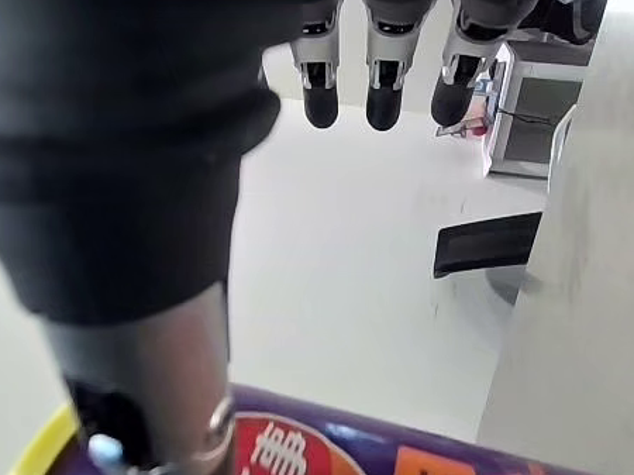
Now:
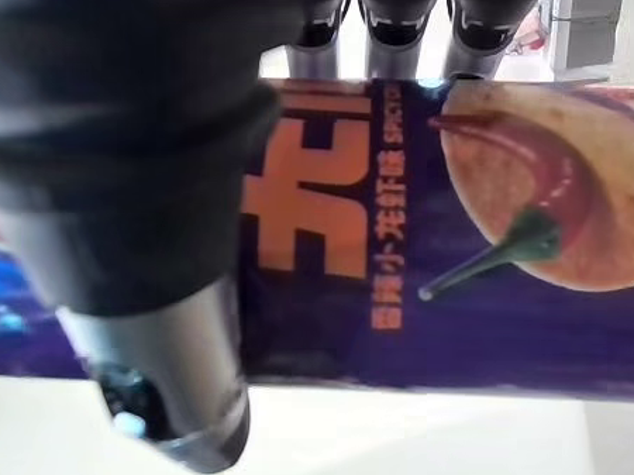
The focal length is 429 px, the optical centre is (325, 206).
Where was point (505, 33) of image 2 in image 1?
on the gripper
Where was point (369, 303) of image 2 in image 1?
out of view
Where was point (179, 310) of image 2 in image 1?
on the gripper
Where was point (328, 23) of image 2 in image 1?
on the gripper
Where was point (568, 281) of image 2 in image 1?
out of view
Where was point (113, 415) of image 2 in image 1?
on the gripper
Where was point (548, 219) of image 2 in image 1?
out of view
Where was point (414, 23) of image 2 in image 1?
on the gripper
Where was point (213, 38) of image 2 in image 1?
on the gripper
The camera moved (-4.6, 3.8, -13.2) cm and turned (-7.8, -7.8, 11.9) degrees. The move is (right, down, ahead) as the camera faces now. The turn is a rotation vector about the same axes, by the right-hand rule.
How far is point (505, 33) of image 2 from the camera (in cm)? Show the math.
Match in image 1: it moves with the camera, so can't triangulate
Estimated depth ≈ 10.6 cm
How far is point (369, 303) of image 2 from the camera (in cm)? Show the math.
Match in image 1: out of view, so can't triangulate
Estimated depth ≈ 8.5 cm
